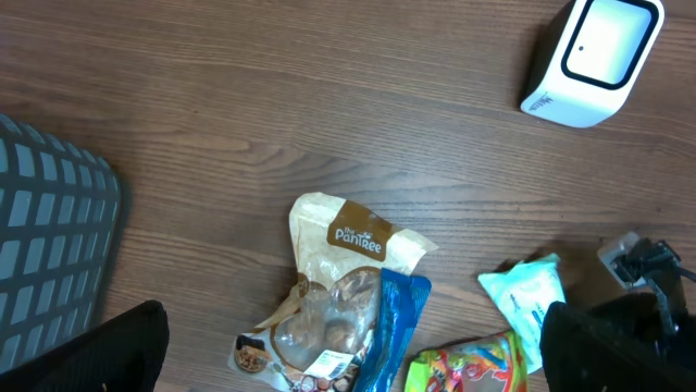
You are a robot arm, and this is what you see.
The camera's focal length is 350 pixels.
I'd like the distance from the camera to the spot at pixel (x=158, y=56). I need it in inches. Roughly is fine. Estimated at 17 inches.
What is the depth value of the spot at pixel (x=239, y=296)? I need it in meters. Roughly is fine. 0.40 meters from the camera.
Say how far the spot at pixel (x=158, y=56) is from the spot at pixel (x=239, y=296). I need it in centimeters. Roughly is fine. I'd say 30 centimeters.
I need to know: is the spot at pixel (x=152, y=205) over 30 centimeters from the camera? yes
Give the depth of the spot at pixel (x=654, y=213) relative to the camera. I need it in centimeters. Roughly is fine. About 42 centimeters from the camera.
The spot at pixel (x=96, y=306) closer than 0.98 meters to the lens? yes
